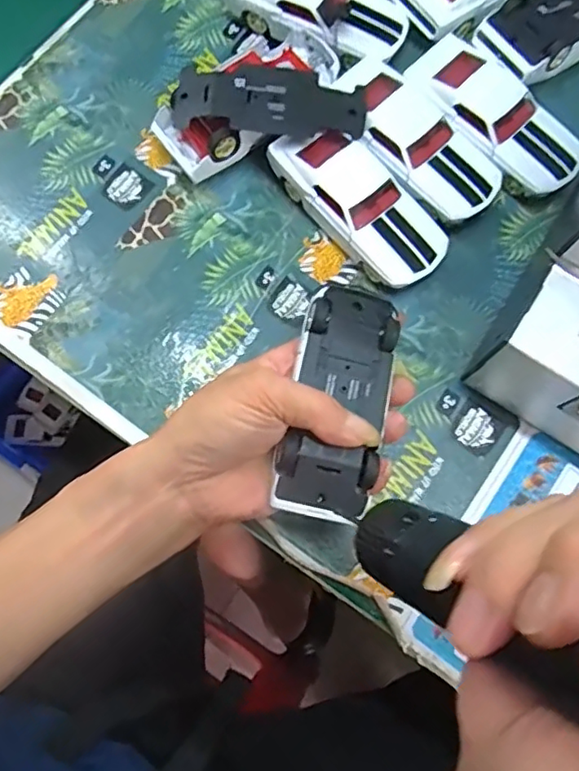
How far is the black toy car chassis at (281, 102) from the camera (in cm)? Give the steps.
Edge pixels: (172, 94), (367, 113)
Actual size ≈ 12.6 cm
Size in the image = sqrt((367 - 172)^2 + (113 - 94)^2) = 196 px
Focal length ≈ 590 px
Depth = focal length * actual size / size in the image = 590 * 12.6 / 196 = 37.9 cm
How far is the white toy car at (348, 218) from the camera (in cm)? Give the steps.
Edge pixels: (283, 137), (421, 280)
Actual size ≈ 12.9 cm
Size in the image = sqrt((421 - 283)^2 + (280 - 137)^2) = 199 px
Depth = focal length * actual size / size in the image = 590 * 12.9 / 199 = 38.2 cm
